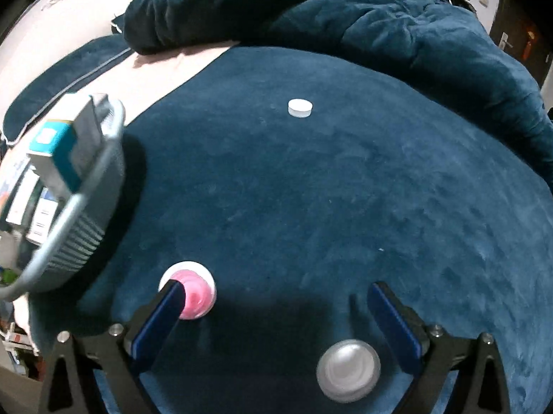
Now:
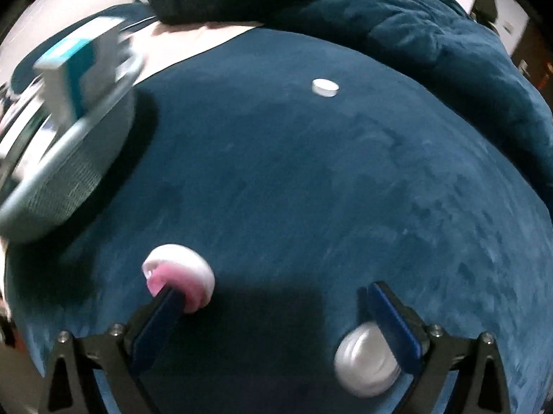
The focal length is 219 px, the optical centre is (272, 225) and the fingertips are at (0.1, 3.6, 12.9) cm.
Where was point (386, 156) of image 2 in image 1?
[364, 171]
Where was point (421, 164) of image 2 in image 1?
[400, 172]
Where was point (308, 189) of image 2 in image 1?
[290, 216]
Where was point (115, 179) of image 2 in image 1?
[118, 228]
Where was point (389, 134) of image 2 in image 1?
[367, 147]
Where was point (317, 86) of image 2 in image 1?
[293, 109]
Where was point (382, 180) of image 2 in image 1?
[360, 198]
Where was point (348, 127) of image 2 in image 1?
[326, 146]
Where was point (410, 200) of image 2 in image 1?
[389, 213]
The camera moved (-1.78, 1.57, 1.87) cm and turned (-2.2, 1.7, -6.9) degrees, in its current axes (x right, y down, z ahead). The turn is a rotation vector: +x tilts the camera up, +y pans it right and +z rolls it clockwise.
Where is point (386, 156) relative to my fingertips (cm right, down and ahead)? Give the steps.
Match in image 1: (364, 171)
Lens distortion: too large to triangulate
Estimated depth ≈ 18.1 cm
Right of the camera ≈ 10.9 cm
Down from the camera ≈ -6.6 cm
Offset = (right, down, depth) − fingertips = (10.9, -6.6, 18.1) − (0.1, 3.6, 12.9) = (10.8, -10.2, 5.2) cm
Is that point where the fingertips would close? no
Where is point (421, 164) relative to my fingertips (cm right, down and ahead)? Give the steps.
Match in image 1: (400, 172)
Lens distortion: too large to triangulate
Estimated depth ≈ 18.4 cm
Right of the camera ≈ 15.6 cm
Down from the camera ≈ -6.4 cm
Offset = (right, down, depth) − fingertips = (15.6, -6.4, 18.4) − (0.1, 3.6, 12.9) = (15.5, -10.0, 5.5) cm
Is that point where the fingertips would close? no
